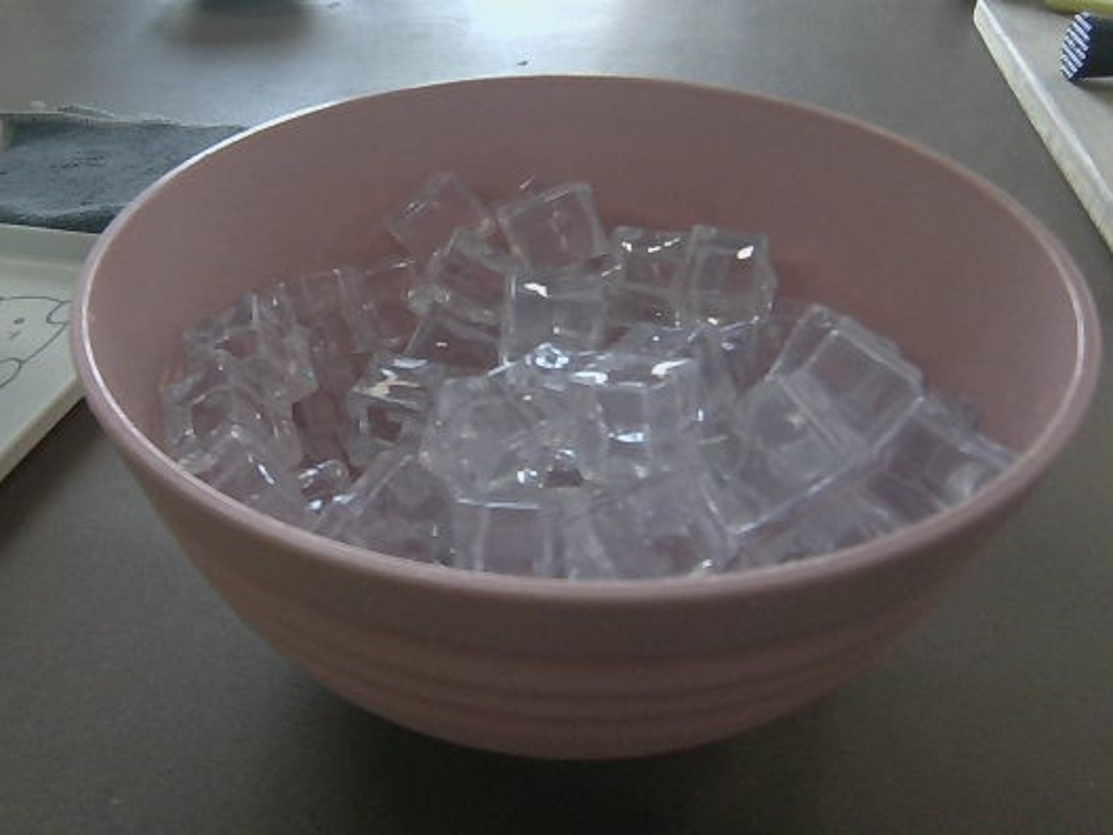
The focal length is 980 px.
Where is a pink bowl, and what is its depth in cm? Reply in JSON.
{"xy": [535, 667], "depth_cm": 13.8}
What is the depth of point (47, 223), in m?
0.412
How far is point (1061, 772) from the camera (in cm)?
20.8
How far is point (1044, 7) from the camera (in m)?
0.594
